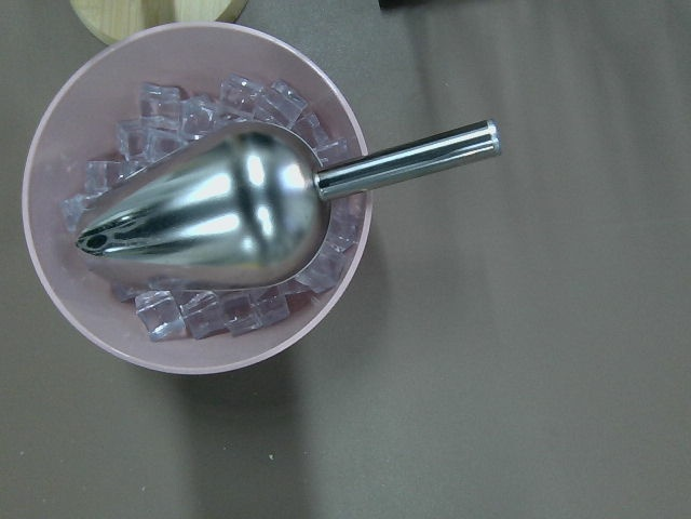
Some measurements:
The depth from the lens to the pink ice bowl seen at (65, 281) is twenty-nine centimetres.
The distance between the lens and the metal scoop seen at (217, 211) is twenty-seven centimetres.
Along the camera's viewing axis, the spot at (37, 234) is twenty-nine centimetres out.
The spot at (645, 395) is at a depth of thirty-six centimetres.
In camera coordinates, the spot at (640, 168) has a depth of thirty-six centimetres.
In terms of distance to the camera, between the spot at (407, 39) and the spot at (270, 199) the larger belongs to the spot at (407, 39).
